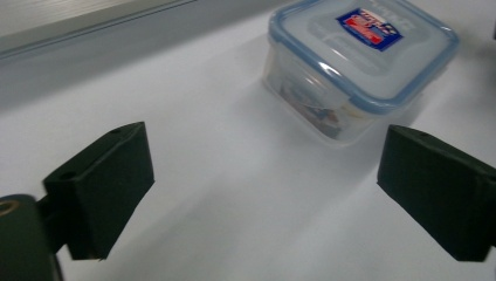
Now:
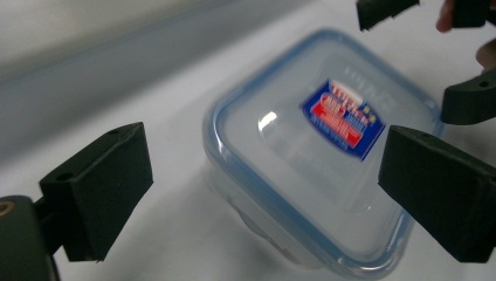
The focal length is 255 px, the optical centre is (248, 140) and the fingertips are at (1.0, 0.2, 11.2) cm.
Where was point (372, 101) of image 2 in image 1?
[394, 23]
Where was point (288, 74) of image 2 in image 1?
[328, 2]
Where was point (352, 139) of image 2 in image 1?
[375, 40]
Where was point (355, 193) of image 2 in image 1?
[375, 67]
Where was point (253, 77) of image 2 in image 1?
[303, 1]
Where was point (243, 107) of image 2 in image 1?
[296, 15]
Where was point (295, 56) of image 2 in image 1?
out of view
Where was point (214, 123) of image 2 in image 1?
[277, 19]
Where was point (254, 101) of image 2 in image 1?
[304, 12]
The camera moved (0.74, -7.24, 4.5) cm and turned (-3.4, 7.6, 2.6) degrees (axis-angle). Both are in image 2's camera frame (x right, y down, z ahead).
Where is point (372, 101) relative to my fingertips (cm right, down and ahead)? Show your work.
Match in image 1: (394, 23)
Lens distortion: small
Corrected for the turn = (394, 23) rotated by (3.4, -7.6, -2.6) degrees = (350, 7)
Shift in y = 7 − 101 = -94 px
Pixels from centre = 7 − 140 = -133 px
Depth = (focal length × move down − pixels from centre × move ahead) / shift = (255 × (-7.24) − (-133) × 4.5) / (-94) = (-1846.2 − (-598.5)) / (-94) = -1247.7 / (-94) = 13.3 cm
Right of the camera = (x − centre x) × depth / focal length = (372 − 248) × 13.3 / 255 = 6.5 cm
Down from the camera = (y − centre y) × depth / focal length = (101 − 140) × 13.3 / 255 = -2.0 cm
From the fingertips = (right, down, depth) − fingertips = (6.5, -2.0, 13.3) − (1.0, 0.2, 11.2) = (5.5, -2.2, 2.1) cm
Between the fingers? no
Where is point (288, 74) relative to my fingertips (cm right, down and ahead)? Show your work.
Match in image 1: (328, 2)
Lens distortion: small
Corrected for the turn = (328, 2) rotated by (3.4, -7.6, -2.6) degrees = (288, -16)
Shift in y = -16 − 74 = -90 px
Pixels from centre = -16 − 140 = -156 px
Depth = (focal length × move down − pixels from centre × move ahead) / shift = (255 × (-7.24) − (-156) × 4.5) / (-90) = (-1846.2 − (-702)) / (-90) = -1144.2 / (-90) = 12.7 cm
Right of the camera = (x − centre x) × depth / focal length = (288 − 248) × 12.7 / 255 = 2.0 cm
Down from the camera = (y − centre y) × depth / focal length = (74 − 140) × 12.7 / 255 = -3.3 cm
From the fingertips = (right, down, depth) − fingertips = (2.0, -3.3, 12.7) − (1.0, 0.2, 11.2) = (1.0, -3.5, 1.5) cm
Between the fingers? no
